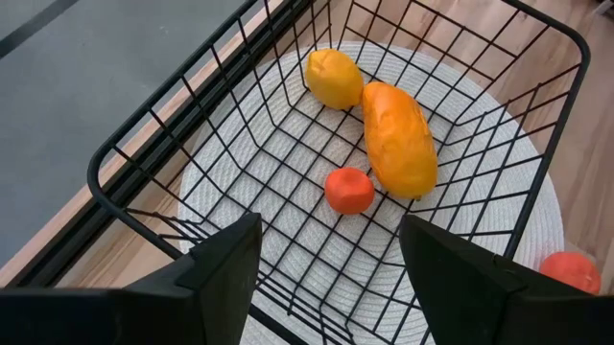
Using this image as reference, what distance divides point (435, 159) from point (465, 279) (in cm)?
21.9

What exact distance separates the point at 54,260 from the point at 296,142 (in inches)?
9.18

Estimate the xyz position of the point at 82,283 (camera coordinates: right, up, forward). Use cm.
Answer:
(-19.2, -9.2, 26.1)

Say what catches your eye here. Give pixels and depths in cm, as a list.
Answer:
- mango (398, 139): 26.1 cm
- lemon (333, 79): 29.8 cm
- small orange (347, 190): 26.4 cm

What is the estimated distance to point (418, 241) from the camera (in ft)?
0.302

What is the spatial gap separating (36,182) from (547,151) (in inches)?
56.33

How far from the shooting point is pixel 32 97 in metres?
1.193

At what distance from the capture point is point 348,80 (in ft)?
0.985

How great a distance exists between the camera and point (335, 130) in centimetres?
32.3

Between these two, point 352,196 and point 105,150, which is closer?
point 105,150

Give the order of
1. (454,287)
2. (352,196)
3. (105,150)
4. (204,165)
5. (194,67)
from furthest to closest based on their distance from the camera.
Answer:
(194,67)
(204,165)
(352,196)
(105,150)
(454,287)

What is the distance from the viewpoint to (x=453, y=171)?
1.047 ft

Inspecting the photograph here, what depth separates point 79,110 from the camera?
119.0 centimetres

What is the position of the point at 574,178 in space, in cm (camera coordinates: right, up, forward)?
(28.5, -0.4, 33.0)

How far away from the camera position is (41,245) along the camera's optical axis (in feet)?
0.856

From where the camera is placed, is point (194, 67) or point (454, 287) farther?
point (194, 67)

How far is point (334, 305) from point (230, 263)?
0.720 feet

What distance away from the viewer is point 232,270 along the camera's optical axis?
7.5 cm
